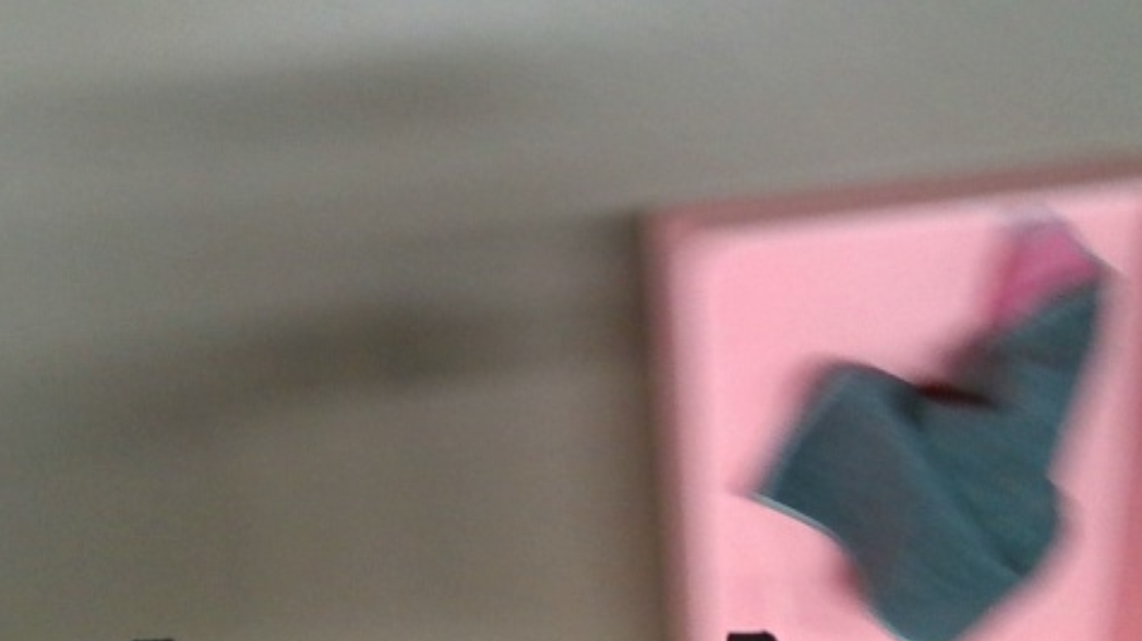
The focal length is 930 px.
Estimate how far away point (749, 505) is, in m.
0.443
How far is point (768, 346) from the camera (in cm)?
41.9
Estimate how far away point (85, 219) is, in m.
0.381
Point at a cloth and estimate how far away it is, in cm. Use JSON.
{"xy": [927, 476], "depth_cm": 40.8}
